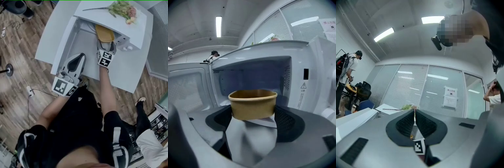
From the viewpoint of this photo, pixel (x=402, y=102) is 1.14 m away.
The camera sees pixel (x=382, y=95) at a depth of 1.32 m.
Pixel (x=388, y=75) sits 1.64 m from the camera.
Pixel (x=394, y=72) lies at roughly 1.65 m from the camera.
